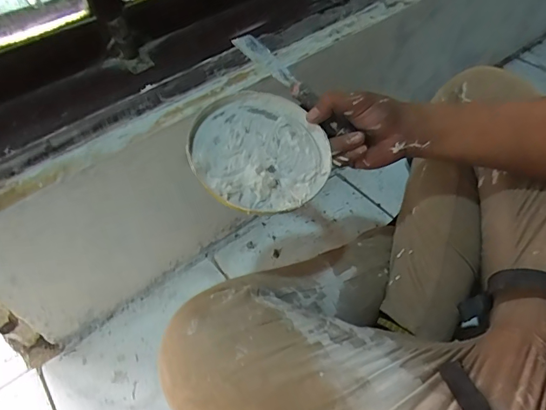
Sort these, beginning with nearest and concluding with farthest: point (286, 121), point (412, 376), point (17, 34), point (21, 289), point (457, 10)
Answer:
point (412, 376) < point (286, 121) < point (21, 289) < point (17, 34) < point (457, 10)

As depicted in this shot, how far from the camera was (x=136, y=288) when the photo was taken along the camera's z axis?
695mm

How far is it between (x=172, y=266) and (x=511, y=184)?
1.736 ft

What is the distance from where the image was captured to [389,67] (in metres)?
0.789

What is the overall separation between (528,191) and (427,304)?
188mm

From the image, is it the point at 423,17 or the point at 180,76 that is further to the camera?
the point at 423,17

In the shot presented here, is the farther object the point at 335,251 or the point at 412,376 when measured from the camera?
the point at 335,251

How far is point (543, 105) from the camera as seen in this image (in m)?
0.469

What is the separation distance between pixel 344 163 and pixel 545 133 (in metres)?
0.216

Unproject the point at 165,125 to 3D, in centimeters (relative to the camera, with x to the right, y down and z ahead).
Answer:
(-13.9, -10.3, 53.8)

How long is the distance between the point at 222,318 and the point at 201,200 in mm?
233

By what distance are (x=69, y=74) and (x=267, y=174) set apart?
320 millimetres

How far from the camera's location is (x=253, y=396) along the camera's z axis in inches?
15.13

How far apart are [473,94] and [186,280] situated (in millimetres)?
541

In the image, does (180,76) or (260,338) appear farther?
(180,76)

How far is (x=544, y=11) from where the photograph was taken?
43.18 inches

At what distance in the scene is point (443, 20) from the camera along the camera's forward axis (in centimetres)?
80.8

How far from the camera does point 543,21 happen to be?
3.696 feet

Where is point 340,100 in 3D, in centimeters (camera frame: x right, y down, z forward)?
(7.5, -11.6, 46.7)

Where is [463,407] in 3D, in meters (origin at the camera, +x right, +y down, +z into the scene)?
(0.176, 0.187, 0.386)

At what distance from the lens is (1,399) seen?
61.0 centimetres

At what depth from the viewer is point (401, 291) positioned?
570mm

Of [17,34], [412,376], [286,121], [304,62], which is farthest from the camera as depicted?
[17,34]
